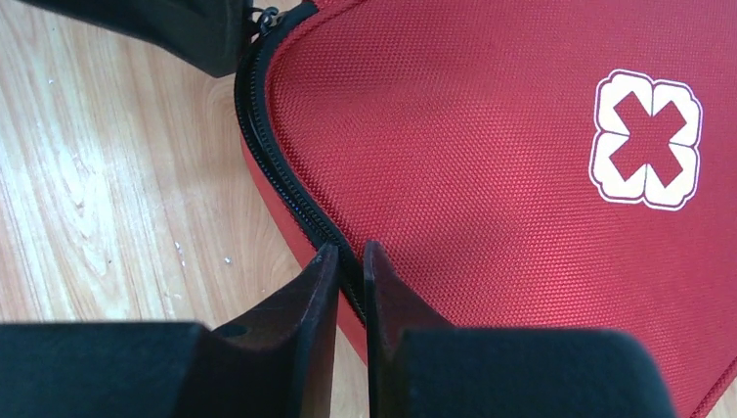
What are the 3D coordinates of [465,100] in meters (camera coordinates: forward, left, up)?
(0.155, -0.036, 0.040)

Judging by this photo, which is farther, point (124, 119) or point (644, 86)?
point (124, 119)

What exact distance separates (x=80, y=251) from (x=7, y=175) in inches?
1.89

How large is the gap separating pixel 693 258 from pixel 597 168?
2.31 inches

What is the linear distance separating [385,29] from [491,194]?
0.072 meters

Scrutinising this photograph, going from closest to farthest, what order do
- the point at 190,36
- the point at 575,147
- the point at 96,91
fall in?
the point at 190,36 → the point at 575,147 → the point at 96,91

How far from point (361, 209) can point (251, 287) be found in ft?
0.352

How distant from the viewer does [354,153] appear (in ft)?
0.479

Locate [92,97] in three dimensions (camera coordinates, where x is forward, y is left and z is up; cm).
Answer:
(20.8, 13.9, 5.6)

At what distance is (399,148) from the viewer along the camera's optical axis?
14.9 cm

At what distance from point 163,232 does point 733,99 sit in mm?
279

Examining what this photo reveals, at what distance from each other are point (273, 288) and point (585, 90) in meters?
0.175

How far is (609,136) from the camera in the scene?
0.548 feet

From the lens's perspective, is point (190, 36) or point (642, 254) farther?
point (642, 254)

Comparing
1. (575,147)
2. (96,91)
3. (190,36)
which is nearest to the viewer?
(190,36)

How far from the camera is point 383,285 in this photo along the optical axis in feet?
0.335

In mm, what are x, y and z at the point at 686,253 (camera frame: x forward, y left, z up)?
(172, -131, -18)

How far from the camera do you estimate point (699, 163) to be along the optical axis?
17.9 centimetres

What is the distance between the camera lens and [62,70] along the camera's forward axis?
0.205 meters

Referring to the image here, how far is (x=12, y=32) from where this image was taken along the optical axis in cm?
20.0

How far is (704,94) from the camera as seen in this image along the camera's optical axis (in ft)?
0.602

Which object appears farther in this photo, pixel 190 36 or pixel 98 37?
pixel 98 37

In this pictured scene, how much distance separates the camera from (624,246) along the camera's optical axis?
16.4cm
